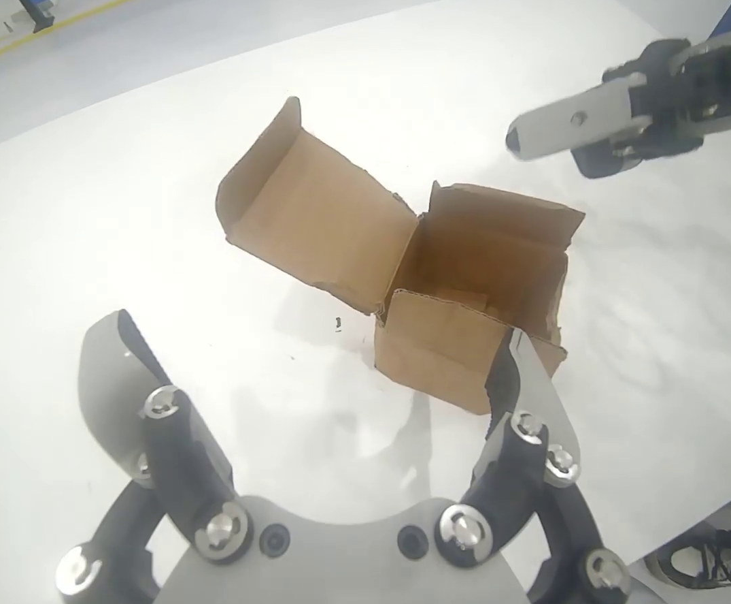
does the spot at (472, 79) exceed 5.8 inches in distance from the camera
Yes.
Could you tell me how far apart the spot at (331, 500) and the spot at (248, 60) really are? No need to be exact. Tell me briefly.
Best guess: 19 inches.
Find the distance between the spot at (331, 500) and the camera. No need to be exact. Tell me briefly.
8 inches or so.
At what distance from the camera does the spot at (248, 60) appear? No need to be exact. Tell me briefly.
I'd say 15 inches.
